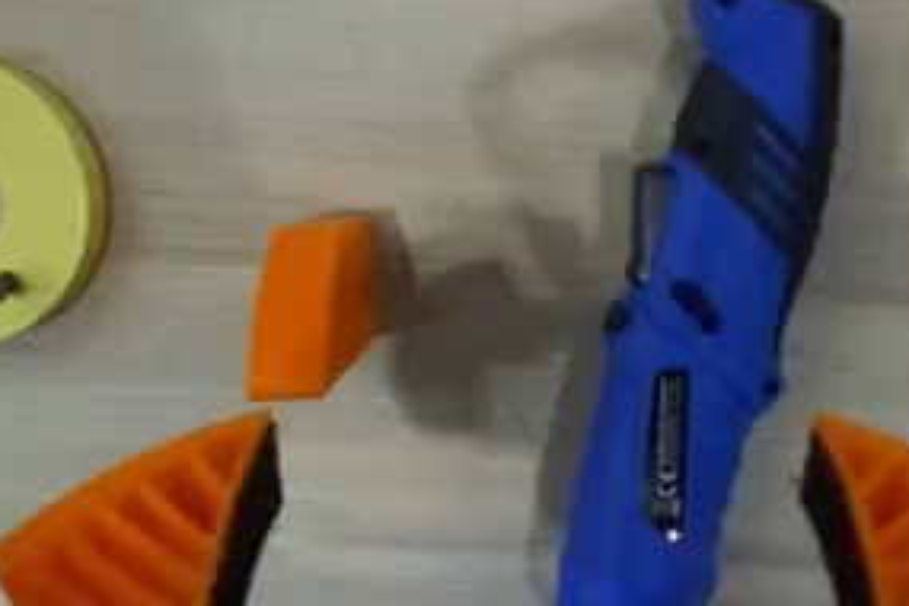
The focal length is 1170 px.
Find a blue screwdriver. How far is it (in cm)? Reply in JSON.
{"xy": [728, 199], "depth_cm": 32.3}
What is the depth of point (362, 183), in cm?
36.3
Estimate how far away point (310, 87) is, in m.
0.357
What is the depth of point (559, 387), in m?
0.375
